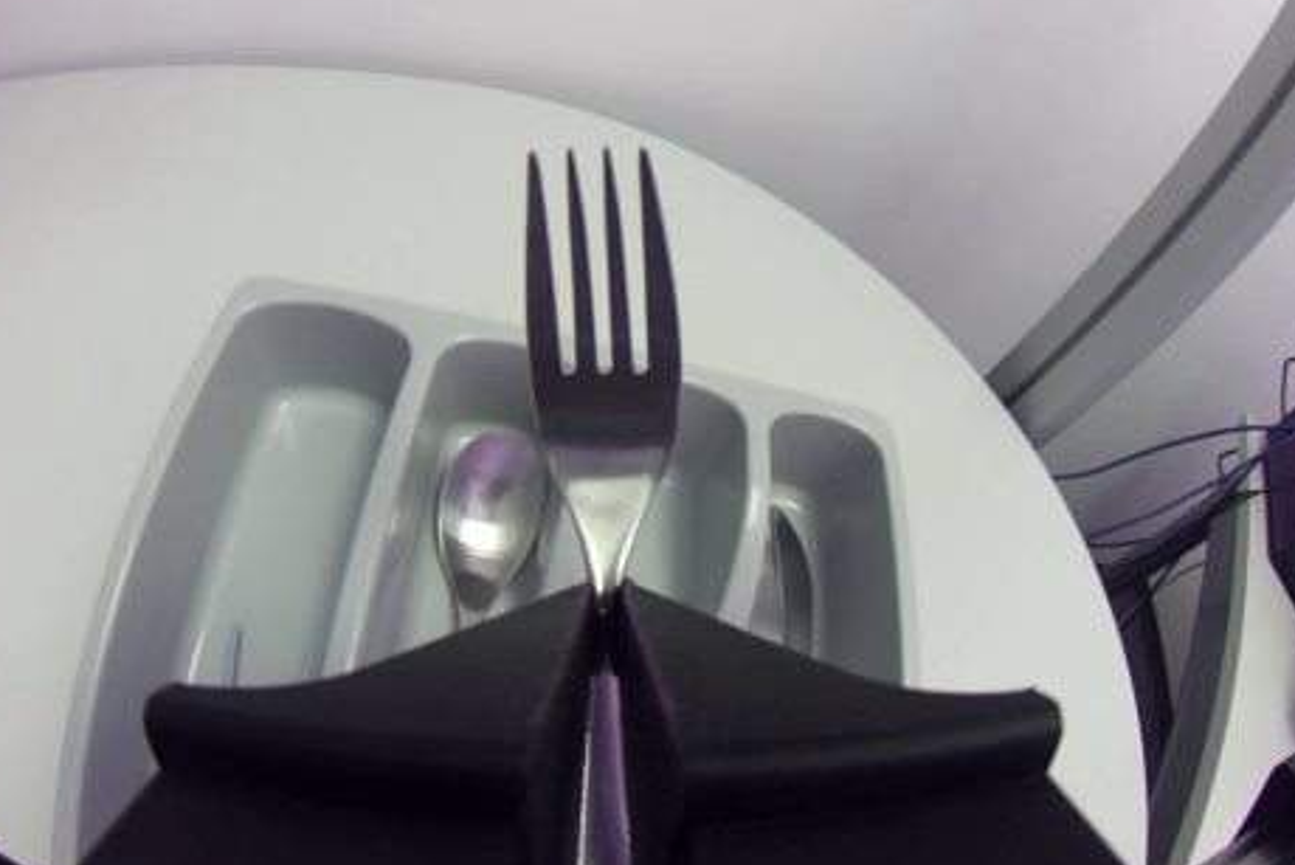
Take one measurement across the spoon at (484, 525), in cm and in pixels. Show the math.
Real span ≈ 4.0 cm
Edge pixels: (436, 516), (535, 536)
Span in the image = sqrt((535 - 436)^2 + (536 - 516)^2) = 101 px
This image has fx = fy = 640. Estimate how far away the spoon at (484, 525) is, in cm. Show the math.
Depth = focal length * real span / span in the image = 640 * 4.0 / 101 = 25.3 cm
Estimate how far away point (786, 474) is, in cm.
28.8
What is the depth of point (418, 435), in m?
0.218
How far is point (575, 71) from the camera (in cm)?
46.2
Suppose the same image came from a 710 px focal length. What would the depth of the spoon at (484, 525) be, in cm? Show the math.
Depth = focal length * real span / span in the image = 710 * 4.0 / 101 = 28.1 cm
